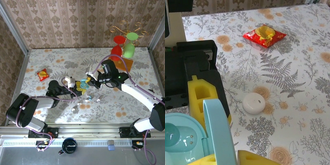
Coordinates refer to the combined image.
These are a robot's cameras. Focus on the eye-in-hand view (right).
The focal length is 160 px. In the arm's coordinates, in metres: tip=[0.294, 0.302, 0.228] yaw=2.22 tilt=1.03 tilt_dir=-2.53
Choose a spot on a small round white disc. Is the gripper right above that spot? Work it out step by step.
Small round white disc: pixel (254, 103)
Going straight down, the gripper lands at: (230, 158)
Offset right in the image ≈ 0.063 m
Offset up in the image ≈ 0.156 m
Image right, in the arm's axes = (cos(yaw), sin(yaw)) = (cos(2.22), sin(2.22)) = (-0.605, 0.797)
Image up, in the arm's axes = (-sin(yaw), cos(yaw)) = (-0.797, -0.605)
Move = offset right × image right + offset up × image up = 0.063 × (-0.605, 0.797) + 0.156 × (-0.797, -0.605) = (-0.162, -0.044) m
Goal = tip + move = (0.294, 0.302) + (-0.162, -0.044) = (0.132, 0.258) m
Distance to move = √((-0.162)² + (-0.044)²) = 0.168 m
Lined up (within 0.02 m)? 0.168 ≥ 0.02, so no
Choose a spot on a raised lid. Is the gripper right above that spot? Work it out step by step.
Raised lid: pixel (219, 135)
Going straight down, the gripper lands at: (230, 158)
Offset right in the image ≈ -0.006 m
Offset up in the image ≈ 0.002 m
Image right, in the arm's axes = (cos(yaw), sin(yaw)) = (cos(2.22), sin(2.22)) = (-0.605, 0.797)
Image up, in the arm's axes = (-sin(yaw), cos(yaw)) = (-0.797, -0.605)
Move = offset right × image right + offset up × image up = -0.006 × (-0.605, 0.797) + 0.002 × (-0.797, -0.605) = (0.002, -0.006) m
Goal = tip + move = (0.294, 0.302) + (0.002, -0.006) = (0.296, 0.296) m
Distance to move = √(0.002² + (-0.006)²) = 0.006 m
Lined up (within 0.02 m)? 0.006 < 0.02, so yes
